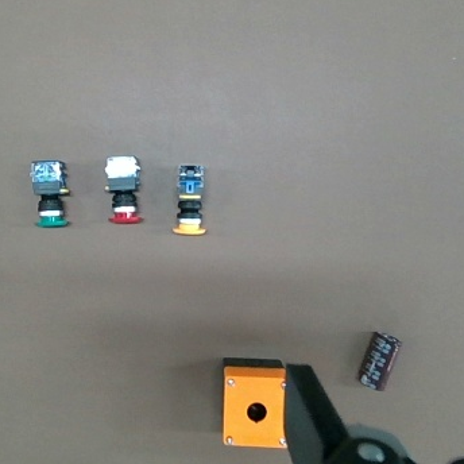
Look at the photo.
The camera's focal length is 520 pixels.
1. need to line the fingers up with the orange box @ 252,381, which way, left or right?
Hmm, right.
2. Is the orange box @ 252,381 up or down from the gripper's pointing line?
Shift down.
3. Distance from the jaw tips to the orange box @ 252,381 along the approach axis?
Close to 388 millimeters.
